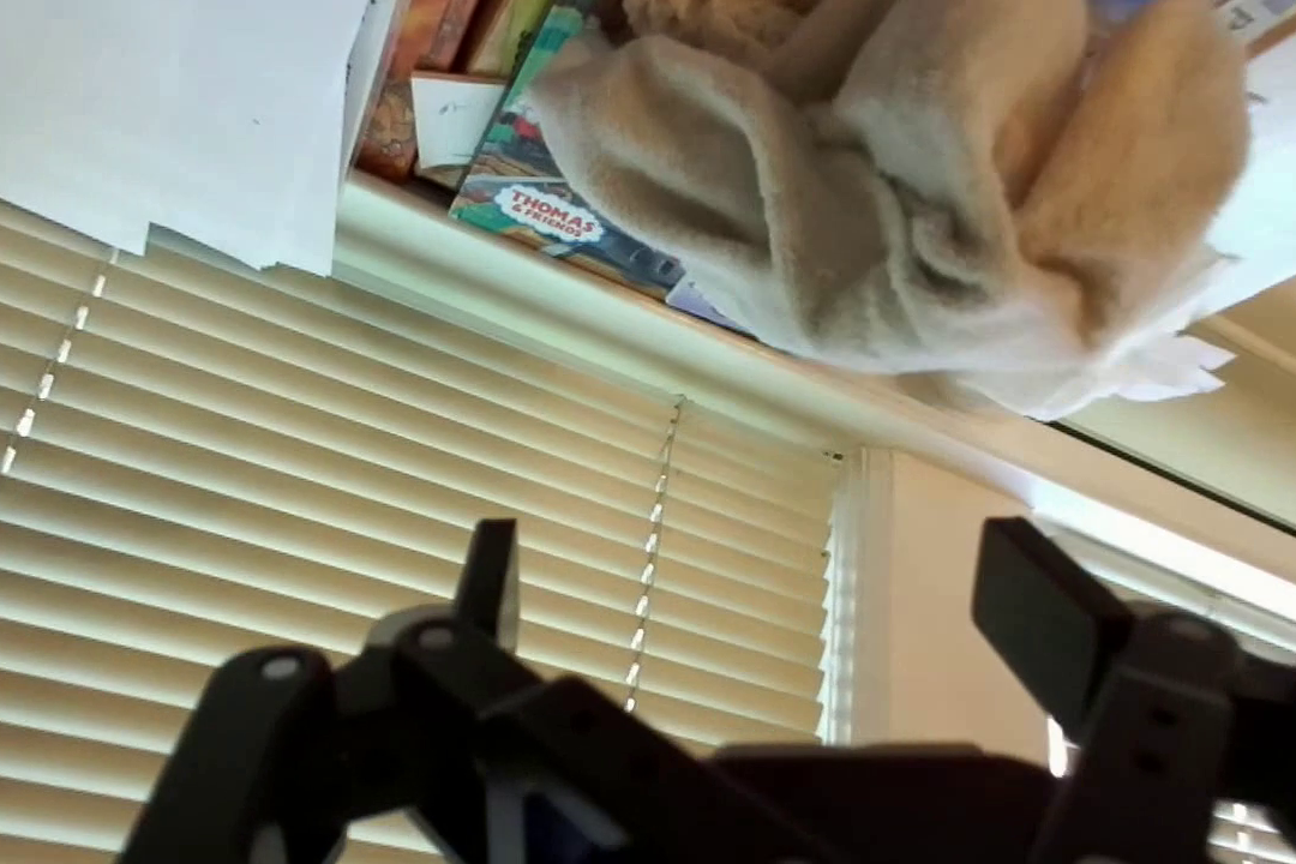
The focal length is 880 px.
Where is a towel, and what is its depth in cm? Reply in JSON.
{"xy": [925, 187], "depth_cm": 23.9}
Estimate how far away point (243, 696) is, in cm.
10.1
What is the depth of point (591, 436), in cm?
50.7
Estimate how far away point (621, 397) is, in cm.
52.3
